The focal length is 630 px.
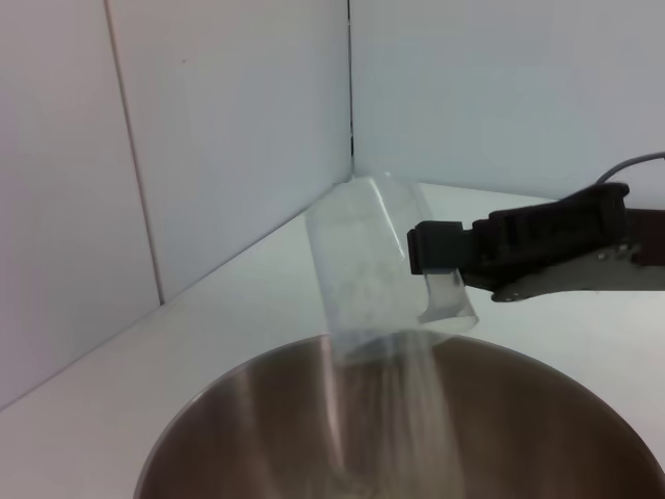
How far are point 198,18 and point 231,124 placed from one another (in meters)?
0.105

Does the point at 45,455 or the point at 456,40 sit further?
the point at 456,40

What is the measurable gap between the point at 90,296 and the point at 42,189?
10.1cm

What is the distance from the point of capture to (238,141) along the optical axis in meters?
0.644

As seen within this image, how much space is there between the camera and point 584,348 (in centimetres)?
48.6

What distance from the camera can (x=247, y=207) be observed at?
0.680 m

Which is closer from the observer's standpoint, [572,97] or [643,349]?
[643,349]

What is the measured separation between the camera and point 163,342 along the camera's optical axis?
536mm

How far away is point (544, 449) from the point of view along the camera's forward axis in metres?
0.345

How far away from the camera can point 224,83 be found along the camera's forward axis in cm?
60.9

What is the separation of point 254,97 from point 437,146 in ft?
0.914

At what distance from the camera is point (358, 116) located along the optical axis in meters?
0.860

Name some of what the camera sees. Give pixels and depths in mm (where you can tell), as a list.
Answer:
- cup (366, 261)
- bowl (240, 426): 340 mm

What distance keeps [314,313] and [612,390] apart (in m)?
0.243

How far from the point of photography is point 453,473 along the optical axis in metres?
0.370

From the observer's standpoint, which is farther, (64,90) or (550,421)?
(64,90)

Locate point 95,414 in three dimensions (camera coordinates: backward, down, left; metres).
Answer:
(-0.459, 0.117, 0.166)

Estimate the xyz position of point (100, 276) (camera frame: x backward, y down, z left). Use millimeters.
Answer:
(-523, 20, 185)
